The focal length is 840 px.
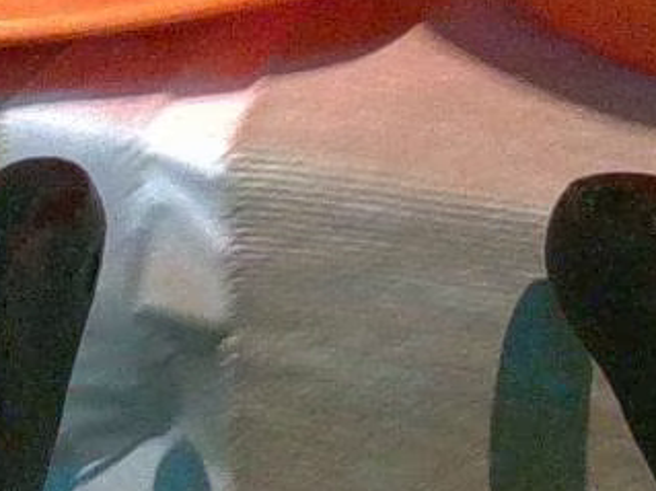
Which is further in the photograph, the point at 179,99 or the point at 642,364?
the point at 179,99

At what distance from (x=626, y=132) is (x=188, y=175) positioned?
2.88 inches

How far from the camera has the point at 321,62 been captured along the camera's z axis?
0.15m

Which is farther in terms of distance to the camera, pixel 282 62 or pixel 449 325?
pixel 282 62

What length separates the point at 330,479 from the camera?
15.0 centimetres

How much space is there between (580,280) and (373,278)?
3.3 centimetres

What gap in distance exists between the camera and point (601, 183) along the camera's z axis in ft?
0.32

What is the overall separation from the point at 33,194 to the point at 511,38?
0.12 meters

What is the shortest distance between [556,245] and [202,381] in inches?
2.84

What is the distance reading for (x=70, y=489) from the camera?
0.20 meters

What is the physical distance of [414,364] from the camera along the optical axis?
0.13m

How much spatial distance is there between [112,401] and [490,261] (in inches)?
3.33

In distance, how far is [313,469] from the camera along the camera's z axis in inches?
5.89

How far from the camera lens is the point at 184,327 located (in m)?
0.14

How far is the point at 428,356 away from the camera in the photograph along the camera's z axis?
0.13 meters

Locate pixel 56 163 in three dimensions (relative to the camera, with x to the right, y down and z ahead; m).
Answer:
(-0.031, -0.009, 0.093)

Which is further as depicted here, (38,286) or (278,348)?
(278,348)

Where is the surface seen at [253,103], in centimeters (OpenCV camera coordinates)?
(-1.3, -2.3, 13.6)

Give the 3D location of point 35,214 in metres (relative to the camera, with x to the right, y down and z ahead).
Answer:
(-0.029, -0.003, 0.081)

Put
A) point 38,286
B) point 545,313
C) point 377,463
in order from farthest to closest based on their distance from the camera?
point 377,463, point 545,313, point 38,286

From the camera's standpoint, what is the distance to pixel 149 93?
0.444 feet

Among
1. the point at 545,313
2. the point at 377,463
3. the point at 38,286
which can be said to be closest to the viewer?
the point at 38,286
